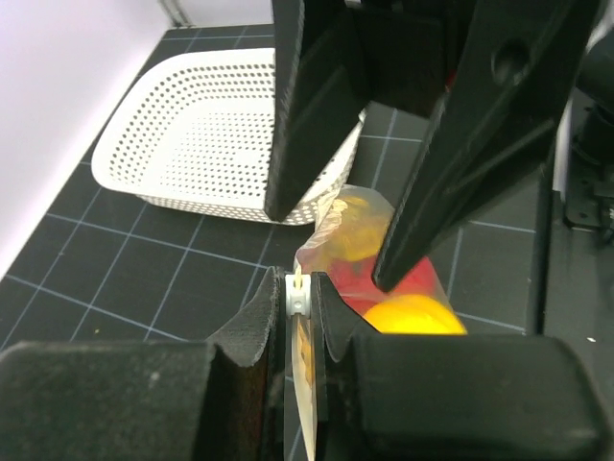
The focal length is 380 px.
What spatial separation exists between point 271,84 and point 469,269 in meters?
0.368

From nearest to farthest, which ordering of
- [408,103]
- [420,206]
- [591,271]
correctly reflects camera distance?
[420,206]
[408,103]
[591,271]

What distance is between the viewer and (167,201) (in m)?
0.469

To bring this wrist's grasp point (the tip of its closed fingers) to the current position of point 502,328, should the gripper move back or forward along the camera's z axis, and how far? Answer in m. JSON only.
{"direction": "forward", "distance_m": 0.201}

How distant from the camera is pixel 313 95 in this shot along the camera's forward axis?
14.7cm

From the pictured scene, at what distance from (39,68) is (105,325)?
42.7cm

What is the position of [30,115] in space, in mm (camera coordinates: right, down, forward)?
(-438, -184, 587)

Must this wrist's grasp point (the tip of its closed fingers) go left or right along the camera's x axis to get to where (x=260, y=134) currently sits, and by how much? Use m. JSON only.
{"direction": "left", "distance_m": 0.066}

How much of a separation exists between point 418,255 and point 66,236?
1.963 ft

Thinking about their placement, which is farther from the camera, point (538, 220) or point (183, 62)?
point (183, 62)

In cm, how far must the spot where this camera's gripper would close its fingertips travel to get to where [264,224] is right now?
33.5

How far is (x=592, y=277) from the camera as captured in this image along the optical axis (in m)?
0.346

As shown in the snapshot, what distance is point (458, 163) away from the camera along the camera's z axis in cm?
10.9

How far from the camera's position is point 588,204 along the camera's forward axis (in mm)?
371

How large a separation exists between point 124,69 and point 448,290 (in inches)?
27.95

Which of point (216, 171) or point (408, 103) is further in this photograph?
point (216, 171)

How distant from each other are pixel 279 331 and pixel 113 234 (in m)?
0.517

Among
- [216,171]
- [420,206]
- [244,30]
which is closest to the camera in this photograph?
[420,206]

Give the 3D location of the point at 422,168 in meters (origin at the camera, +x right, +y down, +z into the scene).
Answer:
(0.034, -0.019, 0.112)

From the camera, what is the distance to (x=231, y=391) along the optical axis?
0.048 meters

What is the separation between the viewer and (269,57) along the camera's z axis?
50.6 cm

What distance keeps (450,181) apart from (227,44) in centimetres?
68.9

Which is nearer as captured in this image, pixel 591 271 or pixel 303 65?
pixel 303 65

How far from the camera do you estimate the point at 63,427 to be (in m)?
0.030

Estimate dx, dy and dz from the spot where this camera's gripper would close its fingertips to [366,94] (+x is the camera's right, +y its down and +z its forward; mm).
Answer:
(31, -82, 25)

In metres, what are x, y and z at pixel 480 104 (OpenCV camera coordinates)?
(0.045, -0.034, 0.098)

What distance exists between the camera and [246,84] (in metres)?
0.555
